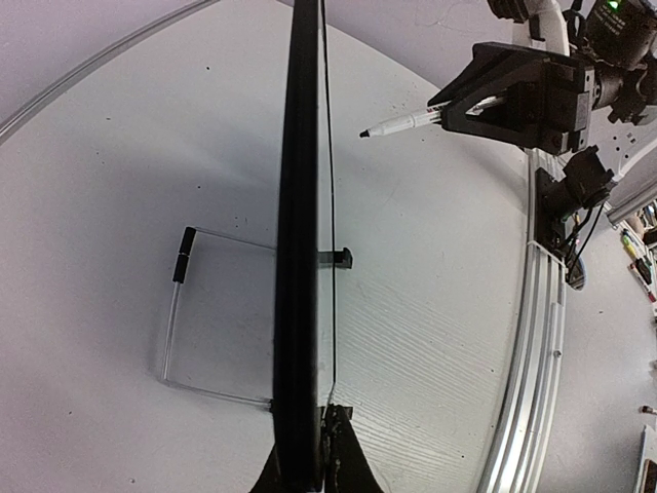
estimated 3D distance, the spot at pixel (48, 175) to the spot at pixel (364, 183): 39.0 centimeters
estimated 3D distance, the spot at pixel (579, 350) to the spot at pixel (150, 409): 58.2 centimeters
estimated 3D distance, the spot at pixel (169, 387) to the spot at pixel (511, 160): 65.9 centimeters
camera range to the spot at pixel (465, 303): 40.5 centimeters
distance to the spot at pixel (511, 160) minus distance to the spot at pixel (150, 409): 33.8 centimeters
the spot at pixel (169, 387) z distance from camera: 26.8 centimeters
the spot at pixel (579, 350) distance to camera: 42.6 centimeters
